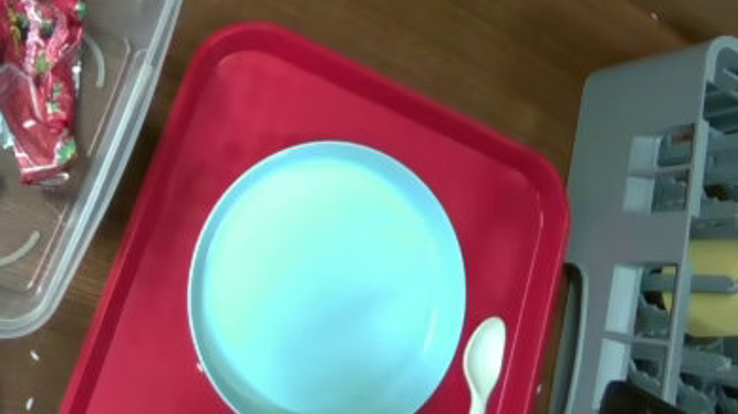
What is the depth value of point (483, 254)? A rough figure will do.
18 inches.
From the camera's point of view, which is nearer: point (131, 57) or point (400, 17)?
Point (131, 57).
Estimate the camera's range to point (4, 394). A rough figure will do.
12 inches.
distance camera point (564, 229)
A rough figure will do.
19 inches.
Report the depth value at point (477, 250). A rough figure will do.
18 inches.
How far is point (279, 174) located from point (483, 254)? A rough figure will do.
7 inches.
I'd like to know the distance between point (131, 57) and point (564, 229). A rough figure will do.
13 inches.
